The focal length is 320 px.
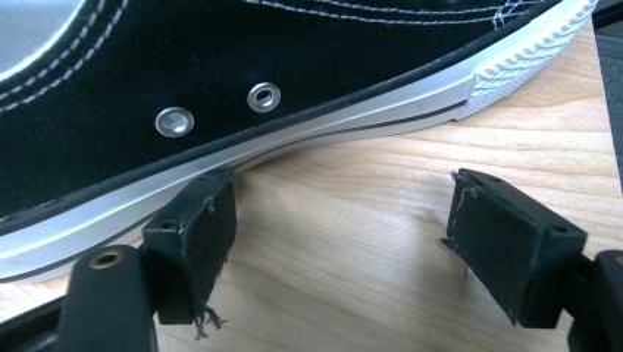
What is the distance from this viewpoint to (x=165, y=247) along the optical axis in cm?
6.1

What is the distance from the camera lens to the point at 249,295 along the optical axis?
0.319 feet

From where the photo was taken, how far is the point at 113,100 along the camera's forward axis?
0.211 ft

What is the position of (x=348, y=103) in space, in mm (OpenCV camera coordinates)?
(11, -20, 90)

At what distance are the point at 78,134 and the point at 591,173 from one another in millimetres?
158

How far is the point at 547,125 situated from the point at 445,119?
43 millimetres

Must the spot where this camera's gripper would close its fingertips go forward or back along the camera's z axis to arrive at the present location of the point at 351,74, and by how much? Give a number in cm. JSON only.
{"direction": "back", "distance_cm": 2.6}

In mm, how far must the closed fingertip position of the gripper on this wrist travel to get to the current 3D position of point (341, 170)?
10

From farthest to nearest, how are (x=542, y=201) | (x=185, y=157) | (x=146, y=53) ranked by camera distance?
(x=542, y=201) > (x=185, y=157) > (x=146, y=53)

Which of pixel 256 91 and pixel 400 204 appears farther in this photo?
pixel 400 204

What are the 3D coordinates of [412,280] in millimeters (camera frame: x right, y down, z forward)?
(31, 33, 99)

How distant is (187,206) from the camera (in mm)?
68

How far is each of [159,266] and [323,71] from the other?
0.059m

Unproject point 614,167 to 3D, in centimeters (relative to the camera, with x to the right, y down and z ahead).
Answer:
(11.1, -0.3, 11.6)

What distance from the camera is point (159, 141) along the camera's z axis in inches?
2.97

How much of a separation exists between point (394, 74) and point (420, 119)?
29mm

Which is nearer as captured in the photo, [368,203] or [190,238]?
[190,238]

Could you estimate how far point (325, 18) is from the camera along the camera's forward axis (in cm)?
7.3

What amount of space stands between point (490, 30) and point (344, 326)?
100 millimetres

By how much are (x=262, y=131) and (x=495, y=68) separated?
0.260ft

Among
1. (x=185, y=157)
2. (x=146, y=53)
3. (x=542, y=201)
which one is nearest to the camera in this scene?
(x=146, y=53)

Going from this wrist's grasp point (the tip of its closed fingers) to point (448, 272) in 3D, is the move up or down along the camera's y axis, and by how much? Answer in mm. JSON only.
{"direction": "down", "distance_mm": 24}

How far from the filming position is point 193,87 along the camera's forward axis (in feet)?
0.228

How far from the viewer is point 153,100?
0.068m

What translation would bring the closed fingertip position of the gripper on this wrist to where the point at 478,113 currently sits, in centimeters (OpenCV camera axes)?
(5.9, -3.2, 1.6)

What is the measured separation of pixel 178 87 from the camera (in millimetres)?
68
